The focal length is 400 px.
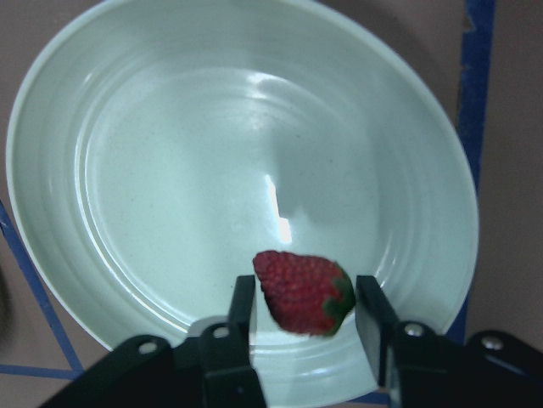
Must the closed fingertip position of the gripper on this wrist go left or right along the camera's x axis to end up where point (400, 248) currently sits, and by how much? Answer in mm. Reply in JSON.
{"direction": "right", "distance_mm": 40}

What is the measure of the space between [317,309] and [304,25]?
0.321ft

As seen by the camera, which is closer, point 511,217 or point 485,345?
point 485,345

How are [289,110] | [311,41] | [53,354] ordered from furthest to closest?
1. [53,354]
2. [289,110]
3. [311,41]

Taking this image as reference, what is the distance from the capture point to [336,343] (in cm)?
19.6

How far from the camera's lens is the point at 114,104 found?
16.5 cm

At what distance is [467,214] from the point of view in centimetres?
14.3

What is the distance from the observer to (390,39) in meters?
0.142

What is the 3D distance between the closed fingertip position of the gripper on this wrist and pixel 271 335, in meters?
0.058

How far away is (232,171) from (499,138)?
107 millimetres

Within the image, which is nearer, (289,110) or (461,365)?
(461,365)

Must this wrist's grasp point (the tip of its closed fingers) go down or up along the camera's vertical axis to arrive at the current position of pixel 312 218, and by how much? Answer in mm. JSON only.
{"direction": "up", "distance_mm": 32}

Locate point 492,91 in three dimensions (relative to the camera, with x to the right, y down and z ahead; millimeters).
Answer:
(78, -40, 144)

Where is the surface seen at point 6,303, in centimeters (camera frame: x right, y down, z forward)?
(-17.6, 6.5, 25.5)

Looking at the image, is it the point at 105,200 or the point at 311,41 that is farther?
the point at 105,200

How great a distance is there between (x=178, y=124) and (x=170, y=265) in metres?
0.076

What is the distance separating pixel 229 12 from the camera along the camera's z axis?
13.5cm

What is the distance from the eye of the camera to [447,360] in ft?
0.326

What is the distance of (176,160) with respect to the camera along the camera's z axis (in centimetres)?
17.6

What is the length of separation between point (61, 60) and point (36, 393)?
0.265m

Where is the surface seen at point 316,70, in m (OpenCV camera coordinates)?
(0.014, -0.047, 0.141)

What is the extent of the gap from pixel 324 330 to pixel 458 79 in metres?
0.104

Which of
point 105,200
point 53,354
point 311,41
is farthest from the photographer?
point 53,354

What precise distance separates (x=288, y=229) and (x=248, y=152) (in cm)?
4.0

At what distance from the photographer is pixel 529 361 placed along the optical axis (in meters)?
0.096

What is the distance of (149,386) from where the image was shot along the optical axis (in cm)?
9.7

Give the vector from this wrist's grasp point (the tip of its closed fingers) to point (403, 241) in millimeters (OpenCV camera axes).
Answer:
(40, -22, 6)
